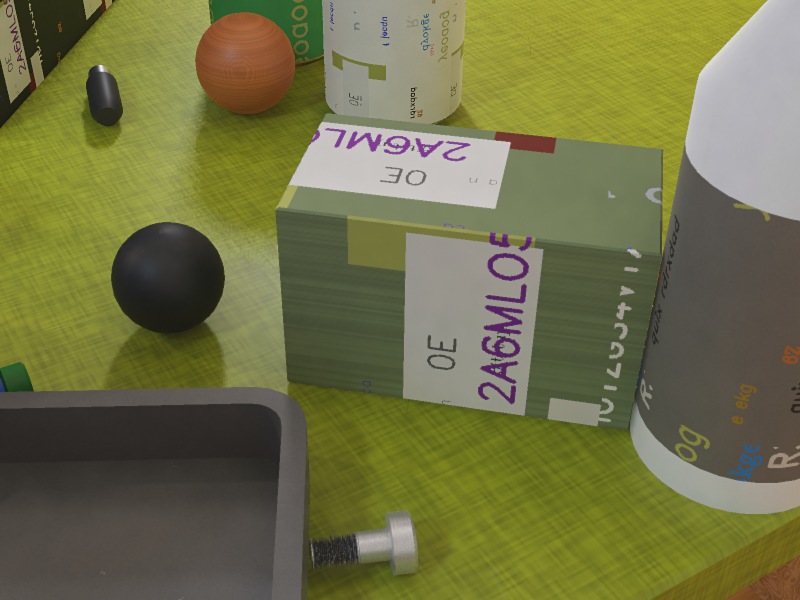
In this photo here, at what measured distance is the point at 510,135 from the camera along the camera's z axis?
395 millimetres

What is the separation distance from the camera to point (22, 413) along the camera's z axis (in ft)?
1.155

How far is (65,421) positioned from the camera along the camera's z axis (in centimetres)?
35.5

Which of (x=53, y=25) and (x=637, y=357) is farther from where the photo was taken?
(x=53, y=25)

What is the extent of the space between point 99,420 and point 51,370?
6.2cm

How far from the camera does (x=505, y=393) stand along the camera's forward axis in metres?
0.385

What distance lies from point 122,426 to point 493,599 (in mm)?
133

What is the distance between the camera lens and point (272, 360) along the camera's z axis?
41.3 centimetres

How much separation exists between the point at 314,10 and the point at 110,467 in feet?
1.033

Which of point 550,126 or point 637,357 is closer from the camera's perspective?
point 637,357

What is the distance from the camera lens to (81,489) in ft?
1.171

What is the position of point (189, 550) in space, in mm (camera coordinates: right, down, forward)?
(-65, 78, 338)

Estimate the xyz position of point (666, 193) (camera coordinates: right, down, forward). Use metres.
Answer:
(0.125, -0.050, 0.509)

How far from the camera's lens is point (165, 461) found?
14.45 inches

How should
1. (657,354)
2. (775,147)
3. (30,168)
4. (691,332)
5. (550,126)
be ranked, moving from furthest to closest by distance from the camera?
(550,126)
(30,168)
(657,354)
(691,332)
(775,147)

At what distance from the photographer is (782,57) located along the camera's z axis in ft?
0.914

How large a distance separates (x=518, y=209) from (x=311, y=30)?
281 mm
